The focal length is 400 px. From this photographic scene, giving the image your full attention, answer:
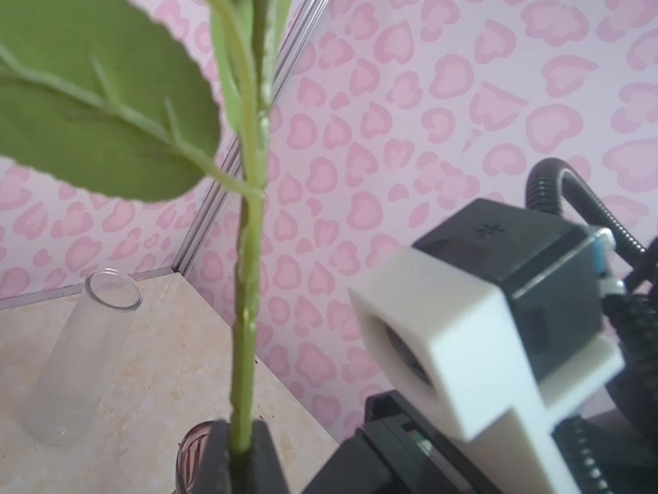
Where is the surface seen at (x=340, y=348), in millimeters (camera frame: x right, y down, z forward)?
(12, 189, 859)

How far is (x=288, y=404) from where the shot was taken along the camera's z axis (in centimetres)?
78.8

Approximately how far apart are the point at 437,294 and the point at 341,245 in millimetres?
742

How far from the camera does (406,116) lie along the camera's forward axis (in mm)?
775

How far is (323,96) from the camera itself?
81.5 cm

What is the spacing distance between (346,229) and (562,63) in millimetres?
418

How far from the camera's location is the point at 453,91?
0.750 m

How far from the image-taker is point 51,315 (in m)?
0.574

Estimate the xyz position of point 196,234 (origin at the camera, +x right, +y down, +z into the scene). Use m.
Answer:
(-0.316, -0.026, 0.909)

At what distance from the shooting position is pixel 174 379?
2.126 feet

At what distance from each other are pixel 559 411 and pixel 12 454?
0.536 meters

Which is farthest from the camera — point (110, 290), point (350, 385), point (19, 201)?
point (350, 385)

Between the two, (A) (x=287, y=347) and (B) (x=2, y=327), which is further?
(A) (x=287, y=347)

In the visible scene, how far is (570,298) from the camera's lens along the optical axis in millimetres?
101

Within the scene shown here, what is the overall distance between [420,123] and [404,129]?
0.028m

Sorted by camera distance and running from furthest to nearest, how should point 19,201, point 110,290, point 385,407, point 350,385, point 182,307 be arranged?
point 350,385, point 182,307, point 19,201, point 110,290, point 385,407

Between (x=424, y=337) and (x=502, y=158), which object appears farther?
(x=502, y=158)

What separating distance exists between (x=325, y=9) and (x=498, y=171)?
43.0cm

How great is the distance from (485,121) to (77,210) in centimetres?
69.7

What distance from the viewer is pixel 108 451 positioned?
1.590 feet

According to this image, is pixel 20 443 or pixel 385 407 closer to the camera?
pixel 385 407

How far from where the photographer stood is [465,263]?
101 millimetres

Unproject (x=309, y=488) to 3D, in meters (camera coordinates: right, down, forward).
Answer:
(-0.008, 0.074, 0.142)
